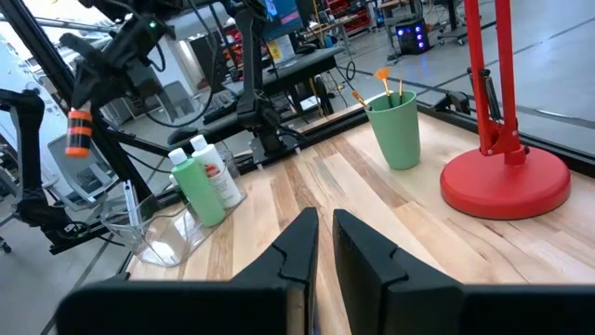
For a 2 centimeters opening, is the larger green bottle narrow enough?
no
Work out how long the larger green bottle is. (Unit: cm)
16.6
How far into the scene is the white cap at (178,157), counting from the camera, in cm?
56.8
